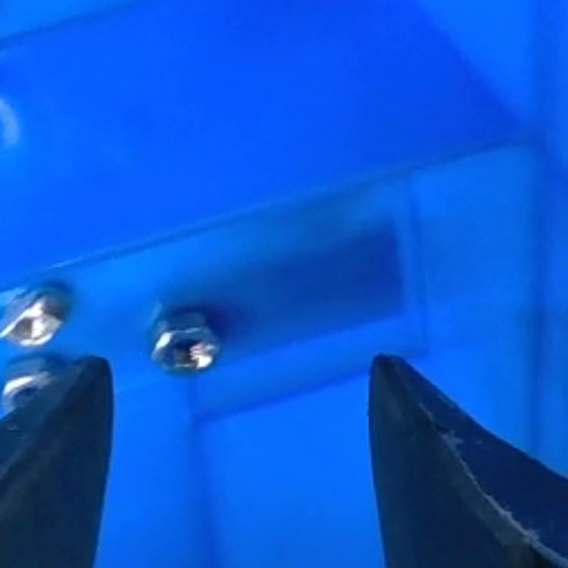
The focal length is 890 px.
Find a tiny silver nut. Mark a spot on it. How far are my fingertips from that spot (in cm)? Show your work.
Where the fingertips would meet: at (237, 377), depth ≈ 14.9 cm
Tiny silver nut: at (186, 345), depth ≈ 16.8 cm
Forward = object depth - fingertip depth = 16.8 - 14.9 = 1.9 cm
Right of the fingertips ≈ -1.0 cm
Down from the fingertips ≈ -0.3 cm
Straight-line distance = √(forward² + right² + down²) = √(1.9² + (-1.0)² + (-0.3)²) = 2.2 cm
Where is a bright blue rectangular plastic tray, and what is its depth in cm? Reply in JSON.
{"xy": [383, 44], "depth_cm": 13.1}
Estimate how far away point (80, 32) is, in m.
0.14
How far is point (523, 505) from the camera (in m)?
0.09
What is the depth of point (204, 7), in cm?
13.9
